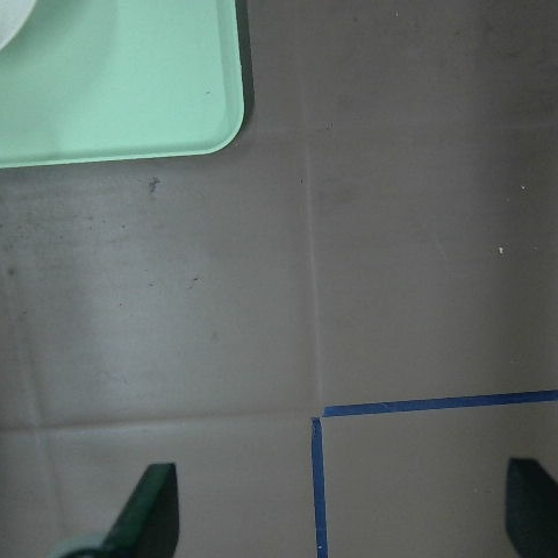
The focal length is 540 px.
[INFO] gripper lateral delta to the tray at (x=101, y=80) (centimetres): left 16.0
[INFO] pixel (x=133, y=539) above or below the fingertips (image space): below
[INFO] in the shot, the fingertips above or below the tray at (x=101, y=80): below
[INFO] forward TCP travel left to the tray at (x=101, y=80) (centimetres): 25.5
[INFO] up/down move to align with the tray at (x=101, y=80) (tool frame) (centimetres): up 18.0
